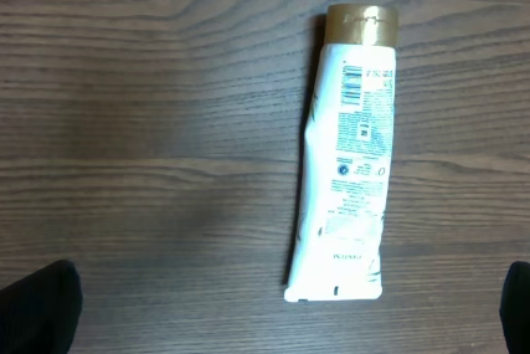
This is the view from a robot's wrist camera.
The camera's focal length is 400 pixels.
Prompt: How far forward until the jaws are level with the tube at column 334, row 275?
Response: 14.5 centimetres from the fingertips.

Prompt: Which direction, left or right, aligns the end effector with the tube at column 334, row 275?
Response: Right, as far as I can tell.

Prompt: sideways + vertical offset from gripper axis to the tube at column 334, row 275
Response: It's 3.6 centimetres right and 13.9 centimetres down.

